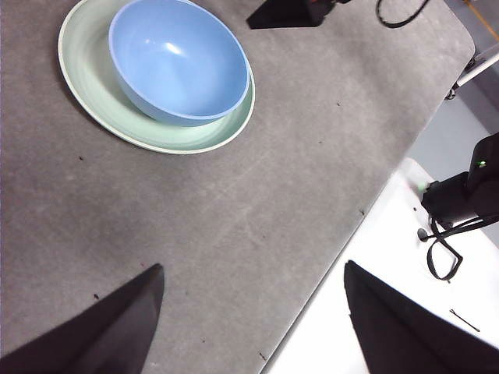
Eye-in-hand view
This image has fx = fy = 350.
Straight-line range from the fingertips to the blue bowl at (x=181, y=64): 33.8 cm.
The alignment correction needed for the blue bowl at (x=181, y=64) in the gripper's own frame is 8.5 cm to the left and 6.1 cm up.
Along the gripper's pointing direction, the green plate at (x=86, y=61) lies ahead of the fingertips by 26.3 cm.
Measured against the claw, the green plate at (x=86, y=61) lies left.
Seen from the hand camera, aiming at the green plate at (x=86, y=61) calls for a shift up.
